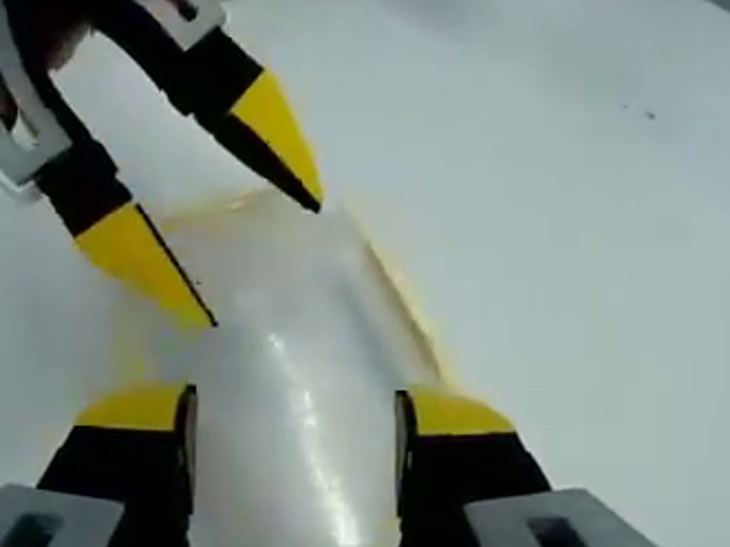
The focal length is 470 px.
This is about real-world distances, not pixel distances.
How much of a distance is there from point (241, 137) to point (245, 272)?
0.14 m

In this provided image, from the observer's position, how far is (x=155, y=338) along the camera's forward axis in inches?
9.70

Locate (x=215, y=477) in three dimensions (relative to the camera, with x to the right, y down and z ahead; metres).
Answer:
(-0.067, 0.102, 0.204)

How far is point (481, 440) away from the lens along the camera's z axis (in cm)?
9.0

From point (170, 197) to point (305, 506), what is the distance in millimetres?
229

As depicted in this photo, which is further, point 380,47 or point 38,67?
point 380,47

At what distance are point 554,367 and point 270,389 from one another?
15.1cm

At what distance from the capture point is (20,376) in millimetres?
223

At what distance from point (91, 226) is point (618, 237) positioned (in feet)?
1.02

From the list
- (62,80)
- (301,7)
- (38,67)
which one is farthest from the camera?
(301,7)

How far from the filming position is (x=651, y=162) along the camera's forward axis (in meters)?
0.34

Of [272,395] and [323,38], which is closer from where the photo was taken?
[272,395]

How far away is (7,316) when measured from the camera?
0.25 m

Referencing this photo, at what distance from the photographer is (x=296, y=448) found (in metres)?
0.21

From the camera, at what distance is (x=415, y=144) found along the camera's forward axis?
1.146ft

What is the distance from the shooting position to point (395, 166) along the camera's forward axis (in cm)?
33.3

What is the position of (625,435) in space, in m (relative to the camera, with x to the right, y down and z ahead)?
(0.141, 0.092, 0.214)

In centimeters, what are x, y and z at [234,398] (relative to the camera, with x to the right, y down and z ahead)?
(-6.4, 6.6, 22.9)

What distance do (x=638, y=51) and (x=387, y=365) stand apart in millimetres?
502

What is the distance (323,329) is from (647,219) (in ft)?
0.81

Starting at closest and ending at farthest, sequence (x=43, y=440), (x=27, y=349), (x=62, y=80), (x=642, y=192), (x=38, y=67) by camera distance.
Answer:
(x=38, y=67)
(x=43, y=440)
(x=27, y=349)
(x=642, y=192)
(x=62, y=80)

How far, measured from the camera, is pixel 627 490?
0.20 meters
